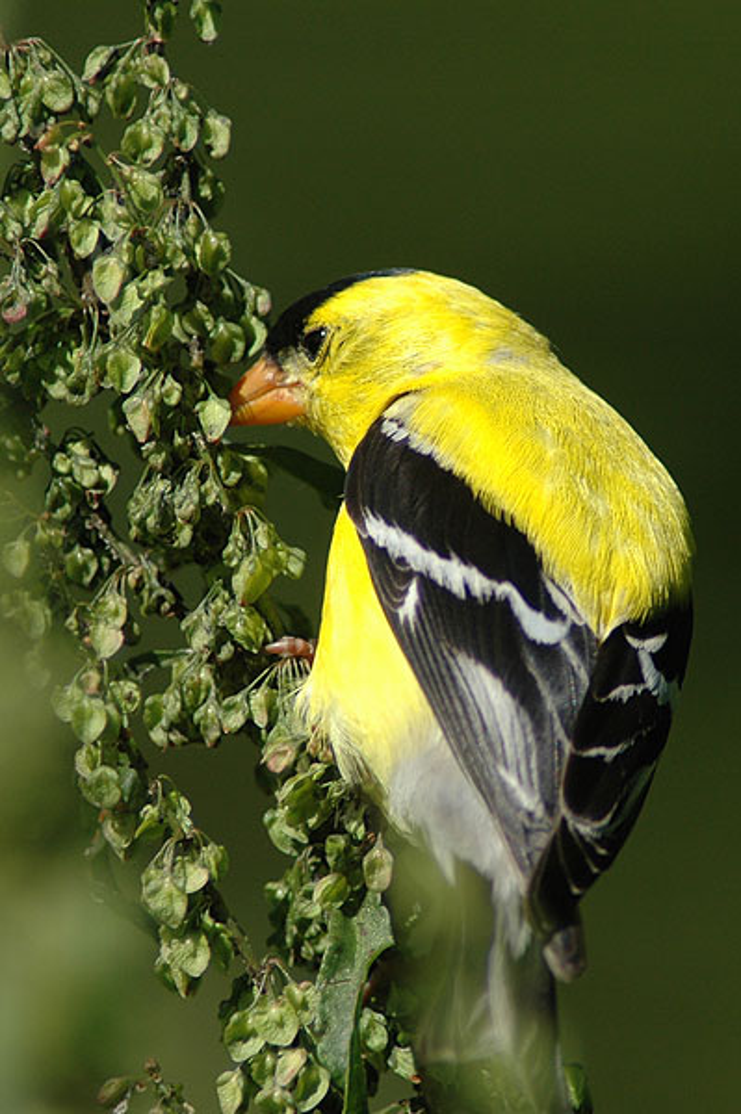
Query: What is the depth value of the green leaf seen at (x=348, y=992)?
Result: 304 mm.
